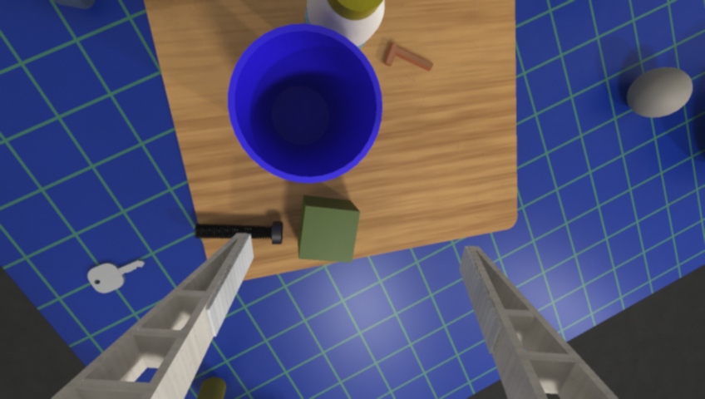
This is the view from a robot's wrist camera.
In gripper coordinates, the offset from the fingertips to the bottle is 0.8 cm to the left, 7.3 cm up and 9.2 cm forward.
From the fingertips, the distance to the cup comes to 17.1 cm.
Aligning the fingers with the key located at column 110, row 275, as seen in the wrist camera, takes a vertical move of 10.4 cm down.
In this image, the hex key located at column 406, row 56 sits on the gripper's right.
